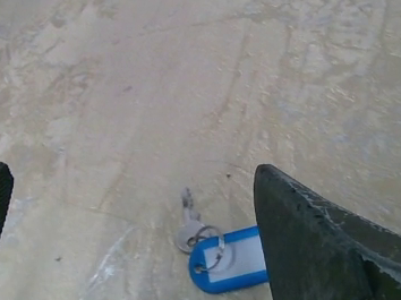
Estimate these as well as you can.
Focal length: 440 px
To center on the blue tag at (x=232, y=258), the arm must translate right.
